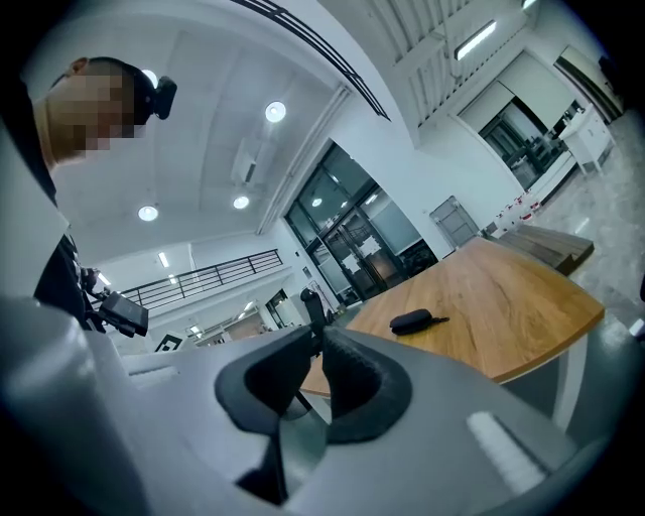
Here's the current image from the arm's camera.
Question: Measure how much further back pixel (334, 115) is relative to pixel (394, 328). Give it in feet. Digits only.
Answer: 8.7

Question: From the camera's point of view, which is nearer: pixel (205, 323) or pixel (283, 251)?
Answer: pixel (205, 323)

Question: Tell me the distance from the viewpoint to pixel (378, 171). Give it in feet. Digits only.
Answer: 10.1

Question: How much distance separates the camera from pixel (277, 321)? Give it in feet. Digits only.
Answer: 17.8

Question: Work out how far pixel (373, 129) is from the camera's viewpoint. Give it in feet. Digits only.
Answer: 9.2

